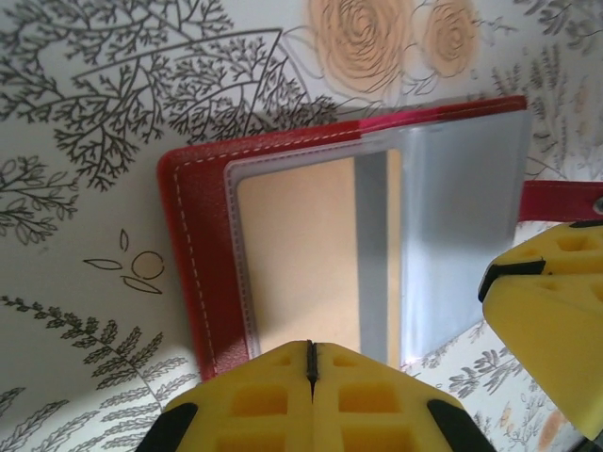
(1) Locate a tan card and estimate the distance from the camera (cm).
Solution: (292, 254), 10cm
